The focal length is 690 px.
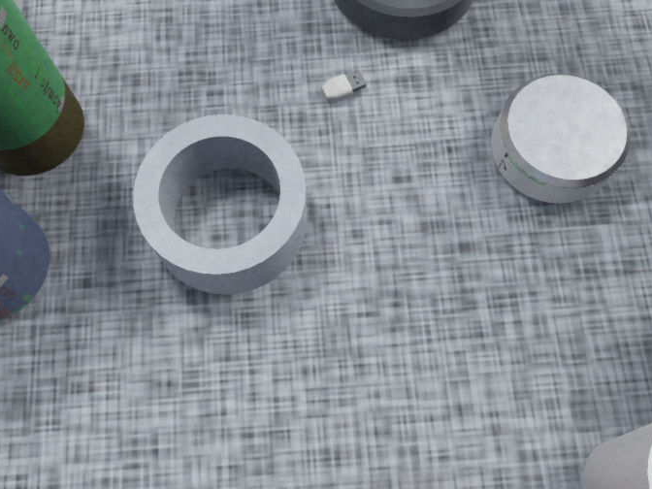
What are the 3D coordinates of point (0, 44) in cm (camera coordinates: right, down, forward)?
(-17.7, -10.9, 37.1)

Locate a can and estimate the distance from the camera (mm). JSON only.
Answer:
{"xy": [560, 138], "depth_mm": 455}

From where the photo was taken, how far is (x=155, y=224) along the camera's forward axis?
419 mm

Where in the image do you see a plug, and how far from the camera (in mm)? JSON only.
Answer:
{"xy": [342, 86], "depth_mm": 494}

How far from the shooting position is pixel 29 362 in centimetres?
43.9

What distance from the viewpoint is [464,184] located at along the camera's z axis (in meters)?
0.482

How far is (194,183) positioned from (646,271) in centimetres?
31.0

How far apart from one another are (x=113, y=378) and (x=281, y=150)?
0.181 meters

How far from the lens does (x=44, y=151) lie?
461mm

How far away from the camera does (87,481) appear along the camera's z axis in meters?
0.417

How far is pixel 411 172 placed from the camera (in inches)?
19.07

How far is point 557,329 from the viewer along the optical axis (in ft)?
1.475

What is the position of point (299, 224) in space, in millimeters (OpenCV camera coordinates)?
(-16, -12, 426)

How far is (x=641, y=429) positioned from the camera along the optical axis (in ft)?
1.176

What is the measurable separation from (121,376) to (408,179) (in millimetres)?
233
